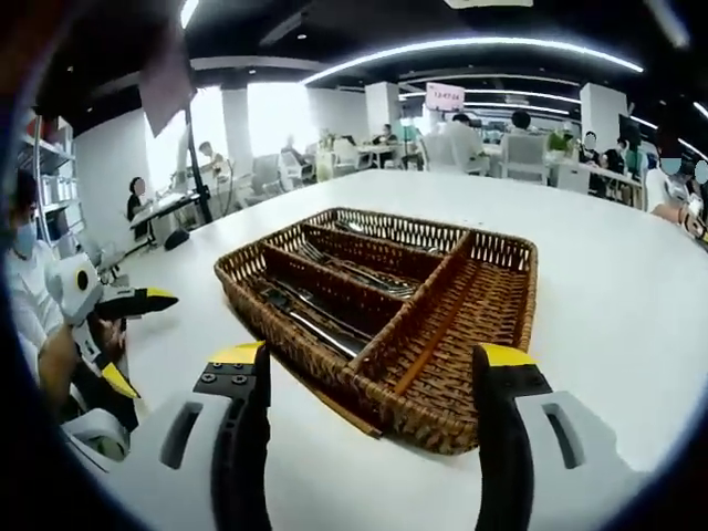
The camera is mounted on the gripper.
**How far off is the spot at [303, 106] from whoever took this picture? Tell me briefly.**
14.4 feet or so.

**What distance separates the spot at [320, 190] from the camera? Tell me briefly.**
2.8 feet.

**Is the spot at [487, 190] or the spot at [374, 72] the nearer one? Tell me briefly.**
The spot at [487, 190], it seems.

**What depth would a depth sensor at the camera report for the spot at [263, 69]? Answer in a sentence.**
It's about 11.1 feet away.

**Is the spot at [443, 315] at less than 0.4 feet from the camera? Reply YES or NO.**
NO

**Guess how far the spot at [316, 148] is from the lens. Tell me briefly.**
Close to 13.6 feet.

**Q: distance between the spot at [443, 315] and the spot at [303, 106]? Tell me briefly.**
Roughly 17.8 feet in a straight line.

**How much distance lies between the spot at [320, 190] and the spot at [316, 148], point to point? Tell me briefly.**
Straight line: 12.3 feet.

